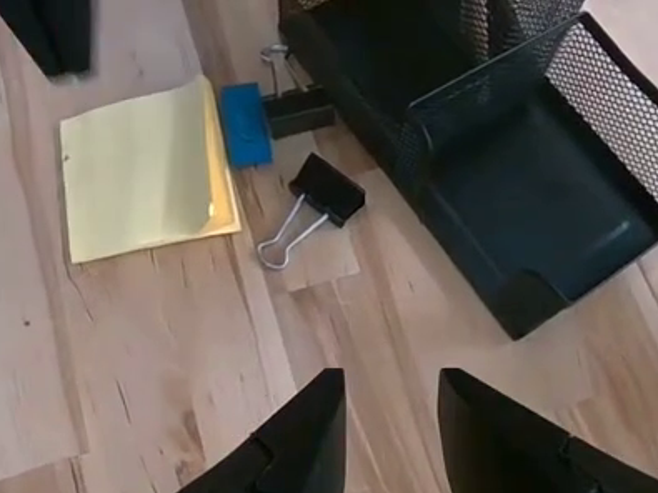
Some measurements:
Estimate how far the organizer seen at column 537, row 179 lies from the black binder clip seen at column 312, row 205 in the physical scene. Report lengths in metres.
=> About 0.114 metres.
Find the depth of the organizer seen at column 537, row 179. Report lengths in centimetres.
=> Roughly 27.0 centimetres from the viewpoint.
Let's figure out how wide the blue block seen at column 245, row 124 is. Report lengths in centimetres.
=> I'd say 2.1 centimetres.
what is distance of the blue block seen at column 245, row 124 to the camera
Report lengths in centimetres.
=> Its depth is about 26.5 centimetres.
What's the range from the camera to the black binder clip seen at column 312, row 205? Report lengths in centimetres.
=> I'd estimate 25.6 centimetres.
